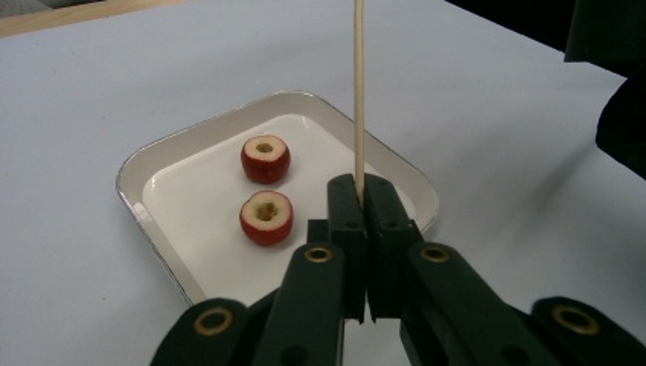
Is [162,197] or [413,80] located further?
[413,80]

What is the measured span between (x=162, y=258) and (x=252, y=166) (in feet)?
0.236

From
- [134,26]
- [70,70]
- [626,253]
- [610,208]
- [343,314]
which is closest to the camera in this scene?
[343,314]

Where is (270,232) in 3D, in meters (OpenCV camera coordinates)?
(-0.027, 0.026, 0.172)

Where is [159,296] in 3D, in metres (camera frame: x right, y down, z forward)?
(-0.082, 0.057, 0.164)

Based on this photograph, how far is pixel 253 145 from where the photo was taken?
20.8 centimetres

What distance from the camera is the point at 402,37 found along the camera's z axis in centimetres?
38.1

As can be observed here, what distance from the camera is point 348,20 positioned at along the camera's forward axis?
39.4cm

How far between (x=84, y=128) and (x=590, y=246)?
35.3 centimetres

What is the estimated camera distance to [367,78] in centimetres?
31.6

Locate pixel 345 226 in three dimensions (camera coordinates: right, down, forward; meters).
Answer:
(0.005, 0.010, 0.078)

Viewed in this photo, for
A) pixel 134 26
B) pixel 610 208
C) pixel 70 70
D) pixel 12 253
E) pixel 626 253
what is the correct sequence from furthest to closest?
pixel 134 26, pixel 70 70, pixel 610 208, pixel 626 253, pixel 12 253

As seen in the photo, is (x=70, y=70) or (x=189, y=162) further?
(x=70, y=70)

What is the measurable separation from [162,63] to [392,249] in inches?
11.91

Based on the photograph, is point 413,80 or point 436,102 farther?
point 413,80

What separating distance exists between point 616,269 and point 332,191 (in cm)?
21.2

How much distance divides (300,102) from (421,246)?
205 millimetres

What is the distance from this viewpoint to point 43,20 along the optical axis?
35.9 centimetres

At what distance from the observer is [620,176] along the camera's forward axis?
25.7cm

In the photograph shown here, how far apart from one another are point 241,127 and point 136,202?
0.088m

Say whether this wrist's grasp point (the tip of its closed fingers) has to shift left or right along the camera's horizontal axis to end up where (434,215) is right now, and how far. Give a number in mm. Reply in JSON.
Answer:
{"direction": "right", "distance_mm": 55}

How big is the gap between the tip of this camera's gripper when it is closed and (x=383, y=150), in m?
0.120

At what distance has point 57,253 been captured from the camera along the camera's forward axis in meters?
0.174

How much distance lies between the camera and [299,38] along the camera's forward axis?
35.3 centimetres

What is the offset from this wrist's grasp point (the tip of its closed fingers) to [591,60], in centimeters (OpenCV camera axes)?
(8.8, -5.2, 0.5)

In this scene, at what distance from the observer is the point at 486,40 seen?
1.305 ft

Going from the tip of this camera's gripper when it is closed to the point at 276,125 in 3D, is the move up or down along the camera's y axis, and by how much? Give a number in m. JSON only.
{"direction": "up", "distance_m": 0.051}
